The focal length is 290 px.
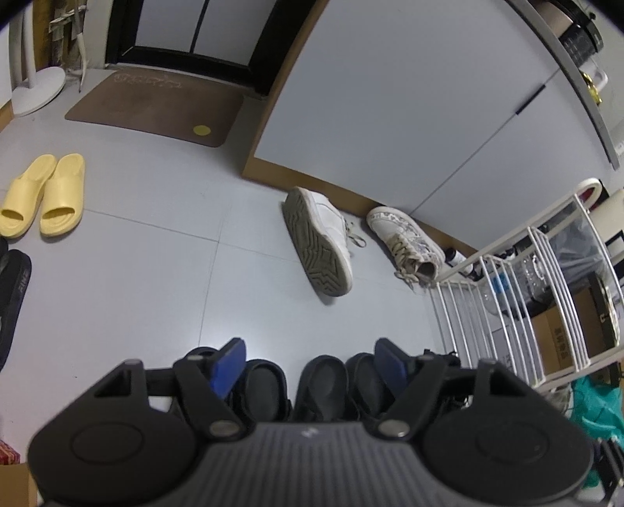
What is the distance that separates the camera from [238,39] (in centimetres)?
74.7

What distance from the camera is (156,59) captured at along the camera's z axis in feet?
2.455

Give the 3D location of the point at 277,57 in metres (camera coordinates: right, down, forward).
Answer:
(-0.119, -0.769, 0.803)

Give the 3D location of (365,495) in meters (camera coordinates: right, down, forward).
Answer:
(0.010, 0.039, 0.039)

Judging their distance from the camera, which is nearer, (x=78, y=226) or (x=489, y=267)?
(x=78, y=226)

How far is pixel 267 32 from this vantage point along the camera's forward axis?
2.365 ft

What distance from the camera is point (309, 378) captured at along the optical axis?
1.664 ft

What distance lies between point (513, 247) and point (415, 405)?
113.3cm

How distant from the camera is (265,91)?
930mm

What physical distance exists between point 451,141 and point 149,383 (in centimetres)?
71.7

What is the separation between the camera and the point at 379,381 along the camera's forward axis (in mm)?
575

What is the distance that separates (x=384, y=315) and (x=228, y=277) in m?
0.393

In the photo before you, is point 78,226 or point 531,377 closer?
point 78,226

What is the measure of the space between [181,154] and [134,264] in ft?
1.143

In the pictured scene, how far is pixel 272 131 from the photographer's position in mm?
583

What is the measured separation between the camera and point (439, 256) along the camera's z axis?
79.5 centimetres
